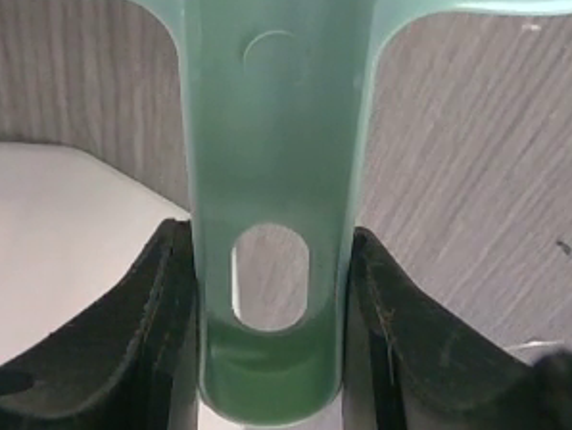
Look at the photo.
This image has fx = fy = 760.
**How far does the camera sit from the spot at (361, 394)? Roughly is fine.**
~9 cm

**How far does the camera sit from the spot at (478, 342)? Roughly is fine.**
~9 cm

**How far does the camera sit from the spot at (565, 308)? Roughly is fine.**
~28 cm

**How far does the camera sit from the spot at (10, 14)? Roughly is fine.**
~18 cm

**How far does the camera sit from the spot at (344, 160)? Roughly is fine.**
~11 cm

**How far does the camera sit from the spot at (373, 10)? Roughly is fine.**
~9 cm

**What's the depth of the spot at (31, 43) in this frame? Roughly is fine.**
~18 cm

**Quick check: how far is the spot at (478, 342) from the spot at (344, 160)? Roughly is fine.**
~3 cm

